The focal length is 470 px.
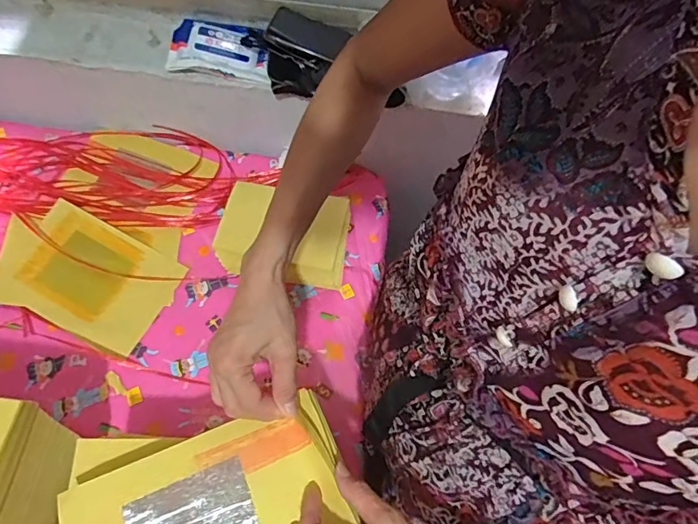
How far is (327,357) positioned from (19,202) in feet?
1.74

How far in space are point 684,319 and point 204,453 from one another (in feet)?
1.19

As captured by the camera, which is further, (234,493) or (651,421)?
(234,493)

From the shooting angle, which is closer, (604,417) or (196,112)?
(604,417)

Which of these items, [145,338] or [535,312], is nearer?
[535,312]

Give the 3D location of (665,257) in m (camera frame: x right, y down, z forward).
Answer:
(0.121, -0.002, 0.193)

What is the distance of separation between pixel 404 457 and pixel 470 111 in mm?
455

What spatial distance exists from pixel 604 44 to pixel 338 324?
1.583 ft

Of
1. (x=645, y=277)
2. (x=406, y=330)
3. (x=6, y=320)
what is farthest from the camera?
(x=6, y=320)

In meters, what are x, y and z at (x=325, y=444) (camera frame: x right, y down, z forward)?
(-0.022, 0.157, 0.407)

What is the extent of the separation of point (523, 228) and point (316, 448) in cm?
25.8

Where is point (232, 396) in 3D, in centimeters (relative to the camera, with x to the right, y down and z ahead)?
(-9.7, 11.0, 38.1)

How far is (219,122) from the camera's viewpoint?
2.363ft

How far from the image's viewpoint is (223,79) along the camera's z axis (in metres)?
0.64

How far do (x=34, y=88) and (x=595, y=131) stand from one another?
0.82 metres

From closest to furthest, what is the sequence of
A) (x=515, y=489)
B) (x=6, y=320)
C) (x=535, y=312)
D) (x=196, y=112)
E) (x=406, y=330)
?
1. (x=535, y=312)
2. (x=515, y=489)
3. (x=406, y=330)
4. (x=6, y=320)
5. (x=196, y=112)

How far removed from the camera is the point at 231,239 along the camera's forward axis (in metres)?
0.60

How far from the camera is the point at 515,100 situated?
0.809 ft

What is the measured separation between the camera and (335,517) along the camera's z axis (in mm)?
378

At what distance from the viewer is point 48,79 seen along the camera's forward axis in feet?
2.24

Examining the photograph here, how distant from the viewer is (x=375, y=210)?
28.76 inches

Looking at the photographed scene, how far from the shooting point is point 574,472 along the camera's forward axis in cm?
27.9

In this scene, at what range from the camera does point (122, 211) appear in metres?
0.68
